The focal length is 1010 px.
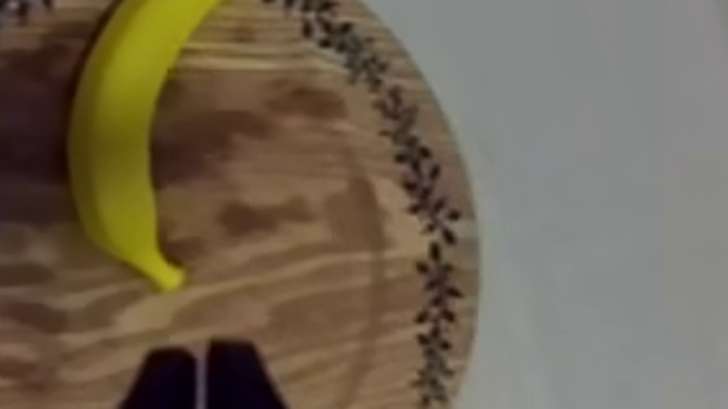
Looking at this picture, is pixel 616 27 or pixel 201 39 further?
pixel 616 27

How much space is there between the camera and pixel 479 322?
487 mm

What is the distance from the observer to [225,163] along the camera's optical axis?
427 millimetres

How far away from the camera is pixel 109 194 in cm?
37.7

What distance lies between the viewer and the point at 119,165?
378mm

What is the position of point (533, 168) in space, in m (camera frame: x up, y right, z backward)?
(0.018, 0.085, -0.499)

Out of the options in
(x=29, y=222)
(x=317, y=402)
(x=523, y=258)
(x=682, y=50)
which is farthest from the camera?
(x=682, y=50)

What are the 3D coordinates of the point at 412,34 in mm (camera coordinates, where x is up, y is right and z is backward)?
(80, 23, -468)

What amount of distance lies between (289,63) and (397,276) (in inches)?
4.27

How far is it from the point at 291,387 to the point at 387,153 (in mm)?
113

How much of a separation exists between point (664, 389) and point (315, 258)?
0.23 metres

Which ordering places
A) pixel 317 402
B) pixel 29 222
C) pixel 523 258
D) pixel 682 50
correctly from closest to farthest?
pixel 29 222 < pixel 317 402 < pixel 523 258 < pixel 682 50

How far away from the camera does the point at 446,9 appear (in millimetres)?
476

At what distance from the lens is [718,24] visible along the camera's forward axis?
1.825 feet

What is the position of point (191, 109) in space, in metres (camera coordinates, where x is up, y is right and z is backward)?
(0.041, -0.073, -0.421)

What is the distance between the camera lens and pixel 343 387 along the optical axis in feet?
1.47

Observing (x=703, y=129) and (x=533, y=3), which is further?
(x=703, y=129)

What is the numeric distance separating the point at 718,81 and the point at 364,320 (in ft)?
0.86

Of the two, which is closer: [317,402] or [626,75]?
[317,402]

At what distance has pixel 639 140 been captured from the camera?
529 mm

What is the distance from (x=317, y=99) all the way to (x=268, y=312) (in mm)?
96

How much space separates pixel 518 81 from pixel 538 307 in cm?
11.4

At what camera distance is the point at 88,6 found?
396mm
